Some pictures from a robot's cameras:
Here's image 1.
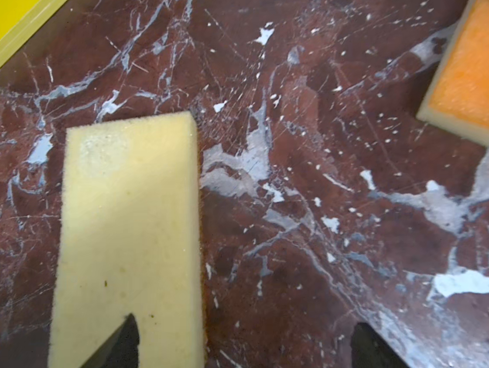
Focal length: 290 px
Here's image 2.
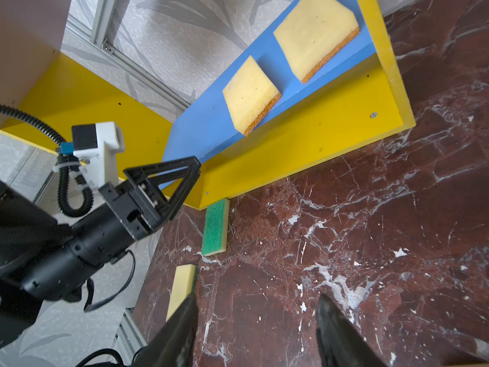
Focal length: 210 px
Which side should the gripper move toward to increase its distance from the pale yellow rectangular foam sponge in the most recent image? left
